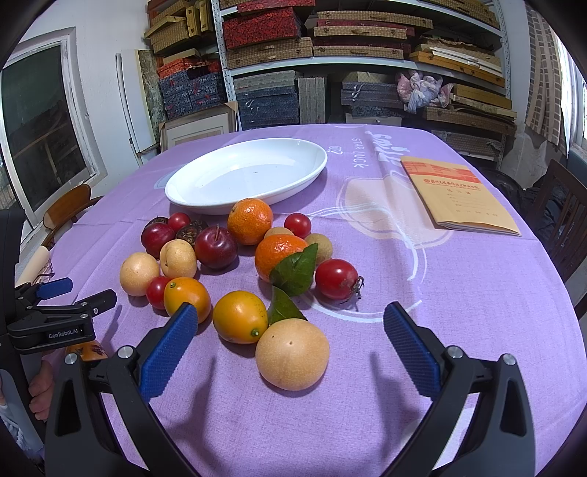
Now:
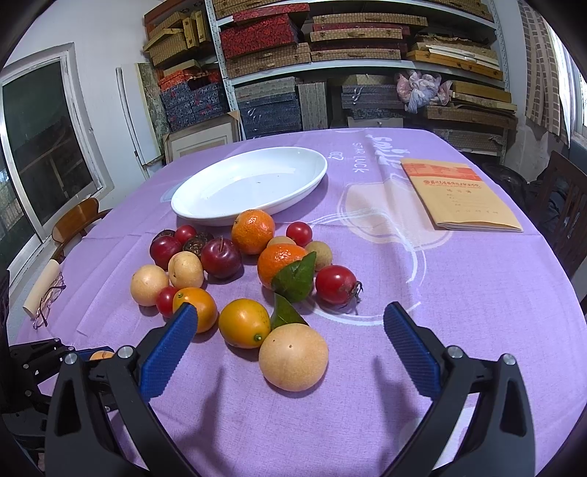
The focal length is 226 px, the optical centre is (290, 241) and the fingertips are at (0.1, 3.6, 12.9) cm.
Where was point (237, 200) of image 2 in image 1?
[233, 189]
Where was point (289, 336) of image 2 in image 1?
[290, 332]
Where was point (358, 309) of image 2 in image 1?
[359, 305]
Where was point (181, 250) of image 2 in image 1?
[174, 238]
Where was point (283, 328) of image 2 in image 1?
[282, 323]
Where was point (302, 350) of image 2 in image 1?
[303, 347]
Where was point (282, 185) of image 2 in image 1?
[280, 176]
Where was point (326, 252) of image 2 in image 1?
[326, 246]
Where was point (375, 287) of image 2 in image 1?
[376, 283]
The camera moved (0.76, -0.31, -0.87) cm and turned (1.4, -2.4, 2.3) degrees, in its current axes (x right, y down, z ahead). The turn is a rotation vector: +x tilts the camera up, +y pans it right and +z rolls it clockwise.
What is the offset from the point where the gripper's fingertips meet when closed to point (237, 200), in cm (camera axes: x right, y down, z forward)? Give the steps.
In image 1: (233, 189)
Lens distortion: small
Without the rotation = (233, 189) rotated by (-1.4, 2.4, -2.3) degrees = (241, 197)
Disparity in x = 241 − 237 = 4 px, too small to triangulate
Depth ≈ 34.0 cm
Right of the camera ≈ -8.1 cm
Down from the camera ≈ -6.3 cm
From the fingertips = (right, down, depth) − fingertips = (-8.1, -6.3, 34.0) − (0.1, 3.6, 12.9) = (-8.2, -9.9, 21.1) cm
Between the fingers? no
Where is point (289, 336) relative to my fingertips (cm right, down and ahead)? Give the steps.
In image 1: (290, 332)
Lens distortion: small
Without the rotation = (290, 332) rotated by (-1.4, 2.4, -2.3) degrees = (303, 338)
Disparity in x = 303 − 289 = 14 px
Pixels from centre = 303 − 290 = 13 px
Depth = (focal length × move right − pixels from centre × move ahead) ÷ disparity = (226 × 0.76 − 13 × (-0.87)) ÷ 14 = (171.76 − (-11.31)) ÷ 14 = 183.07 ÷ 14 = 13.1 cm
Right of the camera ≈ 0.0 cm
Down from the camera ≈ 5.9 cm
From the fingertips = (right, down, depth) − fingertips = (0.0, 5.9, 13.1) − (0.1, 3.6, 12.9) = (-0.1, 2.3, 0.2) cm
Between the fingers? no
